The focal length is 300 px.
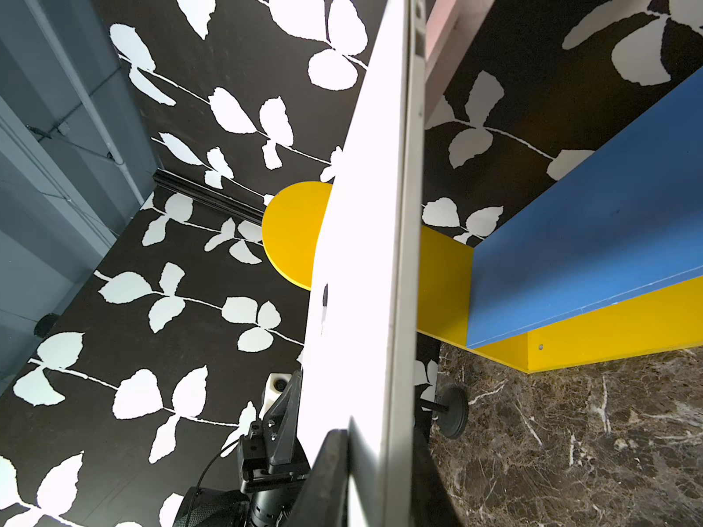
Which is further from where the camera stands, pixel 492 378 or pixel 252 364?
pixel 252 364

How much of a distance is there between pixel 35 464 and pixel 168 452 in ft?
0.738

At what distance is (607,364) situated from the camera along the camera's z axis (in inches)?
15.67

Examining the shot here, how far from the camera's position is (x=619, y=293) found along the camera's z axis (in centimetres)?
27.9

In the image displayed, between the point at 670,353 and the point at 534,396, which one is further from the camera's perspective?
the point at 534,396

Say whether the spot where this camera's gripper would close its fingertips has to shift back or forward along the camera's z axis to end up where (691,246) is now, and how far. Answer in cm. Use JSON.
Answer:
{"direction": "forward", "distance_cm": 14.1}

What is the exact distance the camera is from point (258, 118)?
63.5 centimetres

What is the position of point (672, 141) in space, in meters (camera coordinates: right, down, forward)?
(0.325, -0.116, 0.281)

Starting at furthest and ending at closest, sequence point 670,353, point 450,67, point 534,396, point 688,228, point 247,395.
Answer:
1. point 247,395
2. point 534,396
3. point 670,353
4. point 688,228
5. point 450,67

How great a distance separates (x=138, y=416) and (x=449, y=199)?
32.32 inches

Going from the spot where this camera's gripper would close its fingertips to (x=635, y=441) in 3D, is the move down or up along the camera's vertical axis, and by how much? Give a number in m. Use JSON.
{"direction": "down", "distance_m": 0.151}

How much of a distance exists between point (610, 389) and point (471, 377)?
1.045 feet

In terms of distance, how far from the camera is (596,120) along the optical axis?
437 millimetres

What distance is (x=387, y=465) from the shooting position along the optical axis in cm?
6.1

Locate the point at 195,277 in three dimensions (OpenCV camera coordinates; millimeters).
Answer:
(-413, 36, 817)

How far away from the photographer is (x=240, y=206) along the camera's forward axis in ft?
3.010

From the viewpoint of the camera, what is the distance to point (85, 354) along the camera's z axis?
693mm

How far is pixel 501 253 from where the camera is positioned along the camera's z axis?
0.495 metres

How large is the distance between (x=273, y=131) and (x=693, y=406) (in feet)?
2.505

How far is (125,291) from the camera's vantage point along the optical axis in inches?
29.97

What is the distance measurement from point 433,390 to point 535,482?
415 millimetres

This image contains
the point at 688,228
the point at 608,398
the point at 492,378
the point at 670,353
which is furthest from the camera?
the point at 492,378

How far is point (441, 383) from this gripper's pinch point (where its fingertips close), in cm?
79.3

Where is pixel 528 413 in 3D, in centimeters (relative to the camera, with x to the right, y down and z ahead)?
(31.4, 24.7, 49.6)

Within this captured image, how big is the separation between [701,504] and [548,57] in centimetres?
50.8

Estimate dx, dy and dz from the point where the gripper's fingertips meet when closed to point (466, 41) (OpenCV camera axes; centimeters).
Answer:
(5.4, -16.1, 6.0)

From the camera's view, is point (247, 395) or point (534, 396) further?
point (247, 395)
